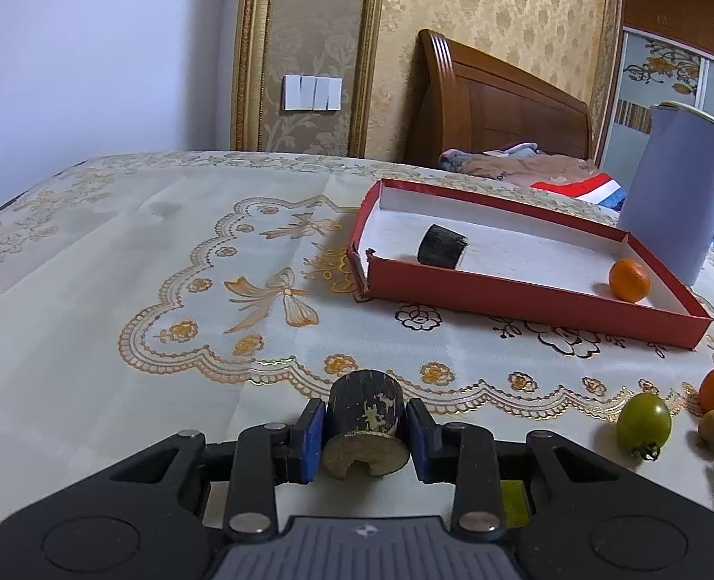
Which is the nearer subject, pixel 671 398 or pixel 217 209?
pixel 671 398

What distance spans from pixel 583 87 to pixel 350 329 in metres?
2.852

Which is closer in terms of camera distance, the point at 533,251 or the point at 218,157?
the point at 533,251

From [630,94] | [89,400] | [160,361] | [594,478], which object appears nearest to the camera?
[594,478]

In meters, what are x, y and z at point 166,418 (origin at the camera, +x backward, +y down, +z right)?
(-0.165, 0.060, -0.092)

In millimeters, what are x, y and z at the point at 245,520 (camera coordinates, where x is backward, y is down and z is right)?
(-59, 40, -20)

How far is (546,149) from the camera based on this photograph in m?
1.781

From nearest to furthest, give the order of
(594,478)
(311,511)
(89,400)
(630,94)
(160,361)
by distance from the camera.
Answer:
(594,478), (311,511), (89,400), (160,361), (630,94)

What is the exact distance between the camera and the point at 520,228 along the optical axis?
420 millimetres

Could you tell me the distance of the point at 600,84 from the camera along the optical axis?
227.0 cm

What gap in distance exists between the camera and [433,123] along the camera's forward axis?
1.190 meters

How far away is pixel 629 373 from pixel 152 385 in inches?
12.05

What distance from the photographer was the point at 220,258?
302mm

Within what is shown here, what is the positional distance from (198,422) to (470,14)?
5.304 feet

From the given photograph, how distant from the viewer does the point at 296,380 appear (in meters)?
0.199

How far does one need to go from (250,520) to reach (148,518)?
0.019 metres

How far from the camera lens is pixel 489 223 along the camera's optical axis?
0.421m

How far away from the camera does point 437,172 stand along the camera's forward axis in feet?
2.088

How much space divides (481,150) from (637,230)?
1.048 metres

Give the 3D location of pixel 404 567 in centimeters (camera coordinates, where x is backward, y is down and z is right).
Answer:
(-4.8, 4.1, 0.7)

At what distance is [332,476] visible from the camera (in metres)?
0.149

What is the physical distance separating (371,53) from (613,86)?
2926 millimetres
